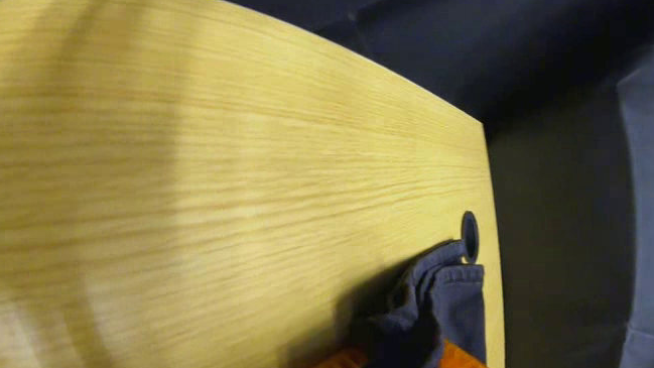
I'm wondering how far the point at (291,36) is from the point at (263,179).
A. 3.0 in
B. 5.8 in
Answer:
A.
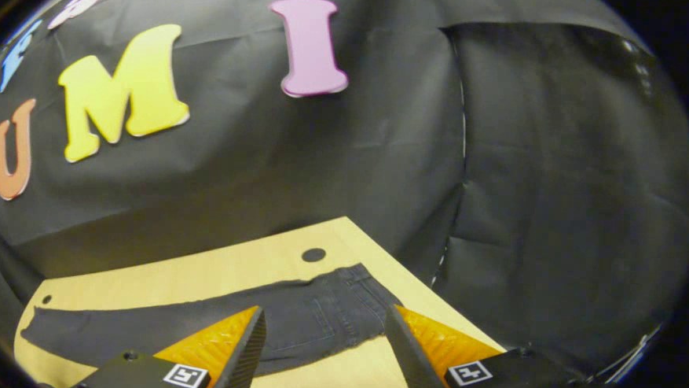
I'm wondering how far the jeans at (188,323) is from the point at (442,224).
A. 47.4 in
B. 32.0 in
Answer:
B.
